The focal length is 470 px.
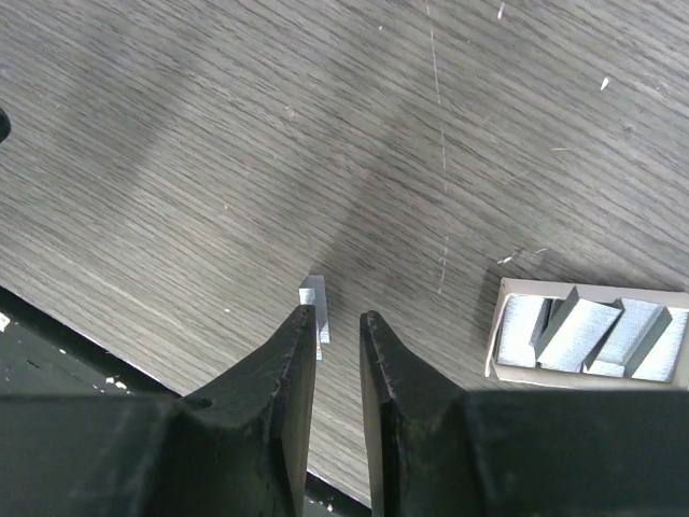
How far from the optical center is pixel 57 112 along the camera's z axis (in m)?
0.16

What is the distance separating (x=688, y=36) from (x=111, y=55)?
0.17m

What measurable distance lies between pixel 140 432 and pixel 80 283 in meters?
0.17

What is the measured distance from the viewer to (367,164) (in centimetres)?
14.6

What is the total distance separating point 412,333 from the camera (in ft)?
0.53

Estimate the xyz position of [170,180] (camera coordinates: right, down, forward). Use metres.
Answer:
(-0.060, -0.027, 0.161)

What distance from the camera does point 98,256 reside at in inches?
6.96

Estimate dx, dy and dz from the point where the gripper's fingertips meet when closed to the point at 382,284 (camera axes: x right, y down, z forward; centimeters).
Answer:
(1.6, -1.1, 0.8)

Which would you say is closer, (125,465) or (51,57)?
(125,465)

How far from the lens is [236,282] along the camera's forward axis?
6.63 inches

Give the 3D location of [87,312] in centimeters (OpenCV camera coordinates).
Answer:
(-10.3, 2.2, 18.6)

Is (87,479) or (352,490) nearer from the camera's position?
(87,479)

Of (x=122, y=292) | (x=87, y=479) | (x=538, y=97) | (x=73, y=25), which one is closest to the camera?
(x=87, y=479)

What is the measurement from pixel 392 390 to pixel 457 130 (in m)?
0.09

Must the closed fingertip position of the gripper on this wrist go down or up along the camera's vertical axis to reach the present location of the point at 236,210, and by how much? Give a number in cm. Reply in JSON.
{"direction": "up", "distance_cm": 3.6}

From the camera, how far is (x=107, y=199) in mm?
168

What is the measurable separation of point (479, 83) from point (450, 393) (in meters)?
0.09

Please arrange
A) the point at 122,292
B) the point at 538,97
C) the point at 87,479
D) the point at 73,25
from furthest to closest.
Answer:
the point at 122,292 > the point at 73,25 > the point at 538,97 > the point at 87,479

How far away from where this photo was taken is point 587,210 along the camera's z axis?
137 millimetres

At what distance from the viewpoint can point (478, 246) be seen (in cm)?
14.7

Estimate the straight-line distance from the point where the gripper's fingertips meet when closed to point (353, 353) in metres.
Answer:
0.02

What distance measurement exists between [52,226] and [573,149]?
0.603 feet

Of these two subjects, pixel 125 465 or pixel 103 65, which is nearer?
pixel 125 465

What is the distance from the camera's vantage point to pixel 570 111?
5.14 inches

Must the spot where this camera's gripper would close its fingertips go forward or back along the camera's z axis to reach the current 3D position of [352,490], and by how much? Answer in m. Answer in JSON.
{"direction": "forward", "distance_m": 0.038}

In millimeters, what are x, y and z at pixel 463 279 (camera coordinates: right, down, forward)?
(39, 7, 151)

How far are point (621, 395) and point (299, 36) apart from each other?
13.4cm
